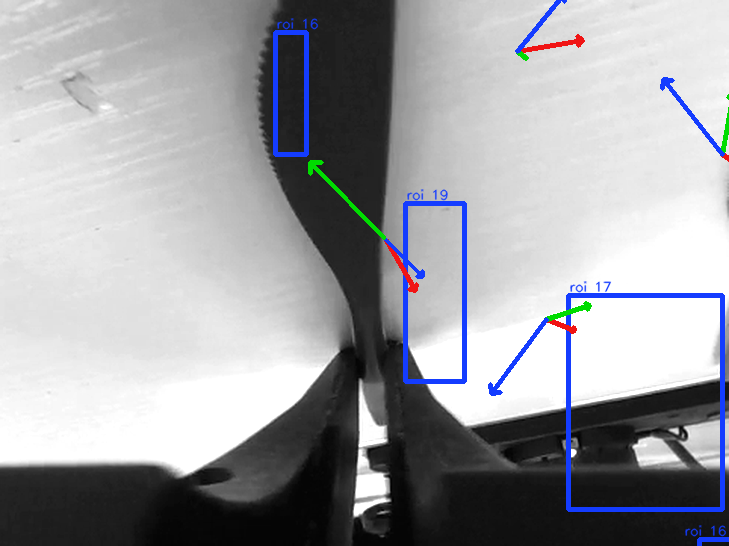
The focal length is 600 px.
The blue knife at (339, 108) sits 69 millimeters from the camera.
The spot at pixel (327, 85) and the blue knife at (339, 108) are 4 millimeters apart.
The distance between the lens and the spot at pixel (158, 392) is 155 millimeters.
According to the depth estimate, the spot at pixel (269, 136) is 72 millimeters from the camera.
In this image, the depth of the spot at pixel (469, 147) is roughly 80 millimeters.
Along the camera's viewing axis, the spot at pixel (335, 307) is 123 millimeters out.
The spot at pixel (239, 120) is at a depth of 68 millimeters.
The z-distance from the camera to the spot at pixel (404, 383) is 111 millimeters.
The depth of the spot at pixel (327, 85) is 66 millimeters.
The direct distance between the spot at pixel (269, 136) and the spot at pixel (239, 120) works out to 5 millimeters.
